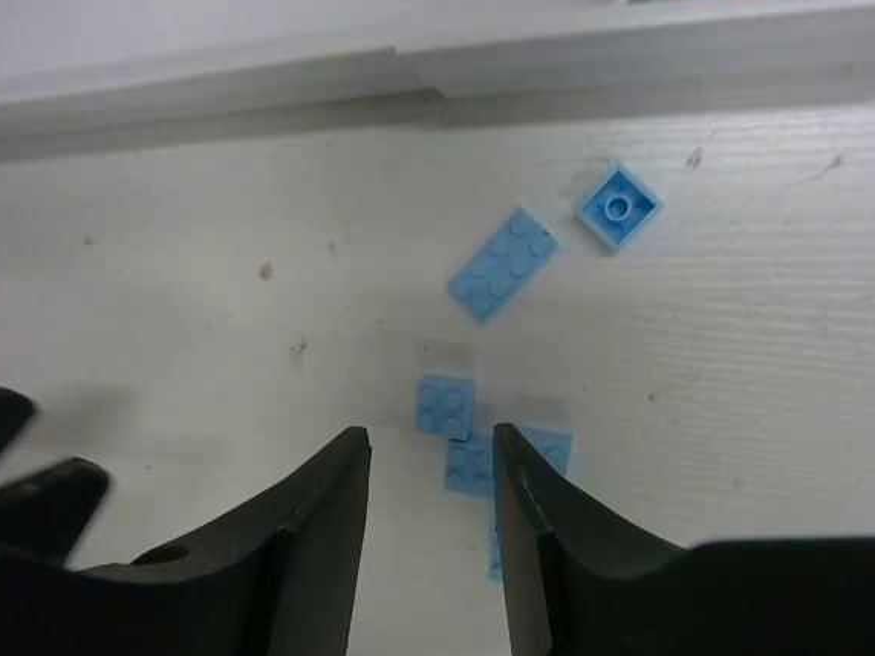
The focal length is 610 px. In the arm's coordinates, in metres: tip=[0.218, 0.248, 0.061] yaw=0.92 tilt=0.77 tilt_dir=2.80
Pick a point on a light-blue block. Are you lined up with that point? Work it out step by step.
Light-blue block: at (520, 246)
Going straight down, the gripper lands at: (462, 410)
Offset right in the picture: about 0.017 m
Offset up in the picture: about 0.047 m
Picture right, in the arm's axes = (cos(yaw), sin(yaw)) = (cos(0.92), sin(0.92)) = (0.606, 0.796)
Picture up, in the arm's axes = (-sin(yaw), cos(yaw)) = (-0.796, 0.606)
Move = offset right * picture right + offset up * picture up = 0.017 * (0.606, 0.796) + 0.047 * (-0.796, 0.606) = (-0.027, 0.042) m
Goal = tip + move = (0.218, 0.248) + (-0.027, 0.042) = (0.191, 0.290) m
Distance to move = sqrt((-0.027)^2 + 0.042^2) = 0.050 m
Lined up (within 0.02 m)? 0.050 >= 0.02, so no
